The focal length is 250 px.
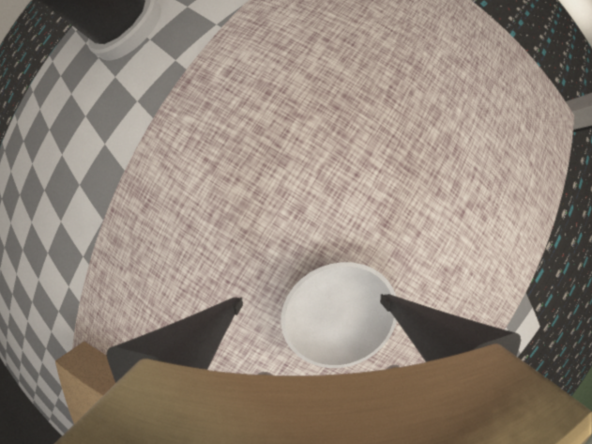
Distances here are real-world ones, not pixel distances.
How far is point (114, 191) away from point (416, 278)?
278 mm

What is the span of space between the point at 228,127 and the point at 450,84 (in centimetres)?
20.7

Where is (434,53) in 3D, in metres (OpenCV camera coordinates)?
(0.135, -0.164, 0.179)

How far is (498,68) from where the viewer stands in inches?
7.06

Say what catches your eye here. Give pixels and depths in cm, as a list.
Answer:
- bowl (338, 315): 19.1 cm

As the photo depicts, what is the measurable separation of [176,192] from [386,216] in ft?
0.552

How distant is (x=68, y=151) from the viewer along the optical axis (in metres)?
0.184

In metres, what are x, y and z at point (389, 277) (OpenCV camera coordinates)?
(0.077, 0.045, 0.193)

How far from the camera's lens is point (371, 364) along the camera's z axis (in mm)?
199

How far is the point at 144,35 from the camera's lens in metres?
0.171

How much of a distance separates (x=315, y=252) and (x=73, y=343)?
1.033ft

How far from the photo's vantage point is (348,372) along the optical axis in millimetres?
199

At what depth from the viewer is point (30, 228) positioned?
18.9 centimetres

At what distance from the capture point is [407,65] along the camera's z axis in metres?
0.181

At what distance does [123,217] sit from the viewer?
0.188 metres
